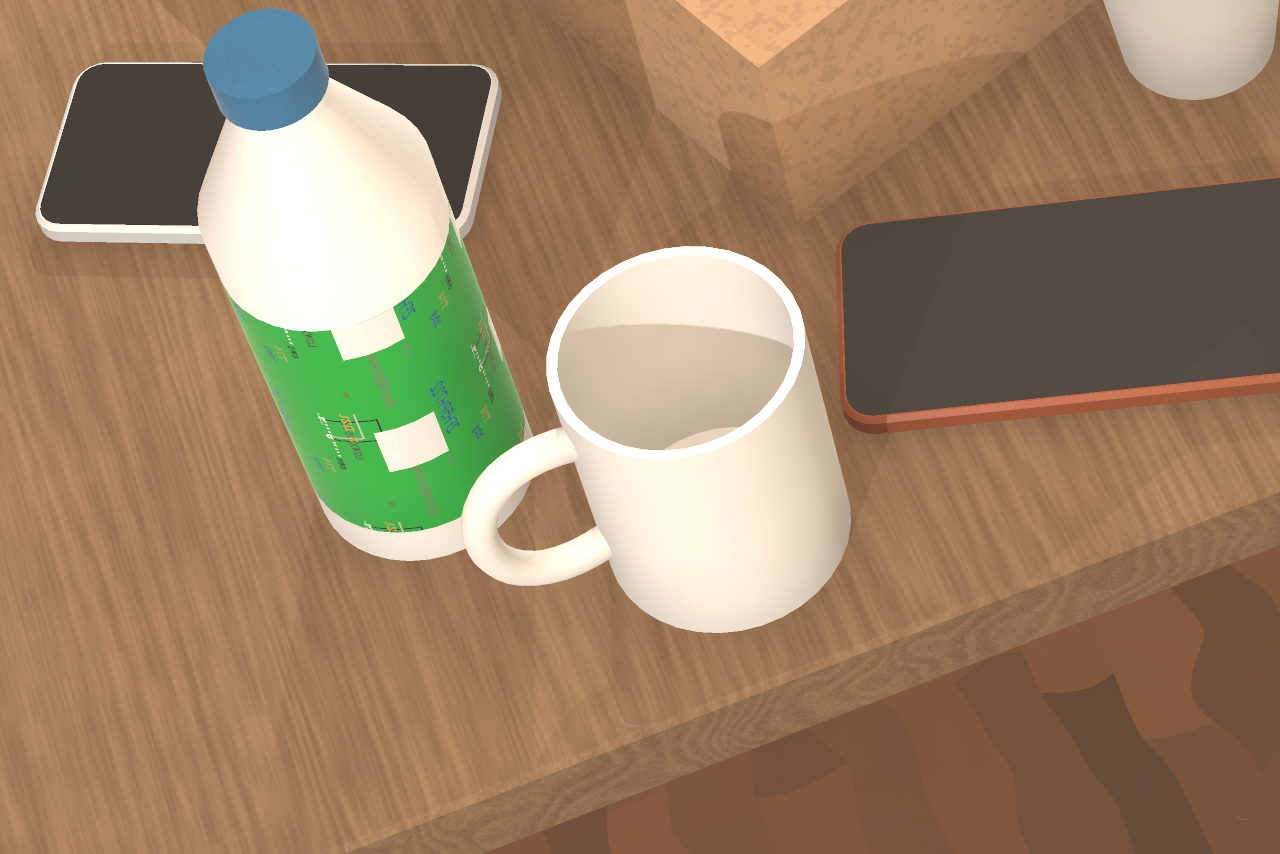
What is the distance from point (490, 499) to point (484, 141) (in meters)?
0.19

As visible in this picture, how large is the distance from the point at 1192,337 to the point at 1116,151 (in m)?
0.08

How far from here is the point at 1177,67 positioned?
1.20 m

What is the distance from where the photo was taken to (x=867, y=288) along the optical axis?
46.87 inches

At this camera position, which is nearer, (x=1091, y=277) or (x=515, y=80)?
(x=1091, y=277)

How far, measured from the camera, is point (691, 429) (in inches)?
46.25

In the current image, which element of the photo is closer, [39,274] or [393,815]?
[393,815]

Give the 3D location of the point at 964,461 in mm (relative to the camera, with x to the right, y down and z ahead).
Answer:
(92, 10, 1159)

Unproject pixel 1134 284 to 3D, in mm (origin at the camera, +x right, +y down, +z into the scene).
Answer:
(143, -41, 1173)

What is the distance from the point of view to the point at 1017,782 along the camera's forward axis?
206.0 cm

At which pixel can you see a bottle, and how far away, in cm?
[353,292], 107.3 cm

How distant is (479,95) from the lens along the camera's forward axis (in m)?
1.26

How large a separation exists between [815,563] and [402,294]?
0.14 meters

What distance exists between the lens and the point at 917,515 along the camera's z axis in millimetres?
1151

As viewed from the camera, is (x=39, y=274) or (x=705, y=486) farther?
(x=39, y=274)

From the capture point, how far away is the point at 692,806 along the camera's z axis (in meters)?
2.09

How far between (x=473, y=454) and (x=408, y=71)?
0.17m

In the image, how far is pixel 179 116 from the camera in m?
1.28
